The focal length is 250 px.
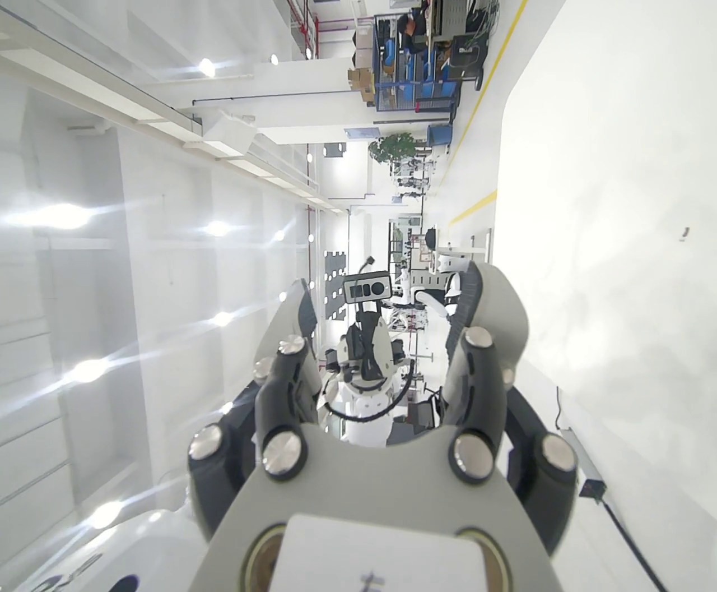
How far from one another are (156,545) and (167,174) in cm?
556.4

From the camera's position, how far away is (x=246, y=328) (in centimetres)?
558.4

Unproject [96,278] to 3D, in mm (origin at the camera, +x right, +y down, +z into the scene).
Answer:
(-3892, 27, 3427)

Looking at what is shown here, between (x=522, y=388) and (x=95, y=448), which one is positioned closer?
(x=522, y=388)

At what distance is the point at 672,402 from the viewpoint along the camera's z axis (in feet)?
0.696

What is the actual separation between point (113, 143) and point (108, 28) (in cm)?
160.3

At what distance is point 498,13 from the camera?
2.617 metres

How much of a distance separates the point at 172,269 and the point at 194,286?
45.2 cm

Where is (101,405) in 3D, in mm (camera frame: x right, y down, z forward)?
(-3893, 1787, 3475)

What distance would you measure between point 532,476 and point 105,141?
5.574 metres

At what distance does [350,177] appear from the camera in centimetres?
725.1

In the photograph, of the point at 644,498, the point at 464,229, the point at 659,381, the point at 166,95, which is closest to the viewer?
the point at 659,381

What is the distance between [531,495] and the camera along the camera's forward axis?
5.9 centimetres

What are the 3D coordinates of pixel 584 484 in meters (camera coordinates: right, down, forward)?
(0.913, 0.924, 1.113)

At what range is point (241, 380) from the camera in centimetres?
539.5

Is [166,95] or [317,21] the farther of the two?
[317,21]

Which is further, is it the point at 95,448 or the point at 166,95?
the point at 166,95

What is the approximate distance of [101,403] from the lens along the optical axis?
348.5cm

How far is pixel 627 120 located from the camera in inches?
10.57

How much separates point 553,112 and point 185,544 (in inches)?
32.22

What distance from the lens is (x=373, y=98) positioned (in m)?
4.369

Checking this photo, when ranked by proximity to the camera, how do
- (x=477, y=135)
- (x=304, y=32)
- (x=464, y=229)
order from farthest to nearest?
(x=304, y=32)
(x=464, y=229)
(x=477, y=135)

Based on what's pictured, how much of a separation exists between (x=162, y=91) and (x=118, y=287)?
340.2cm
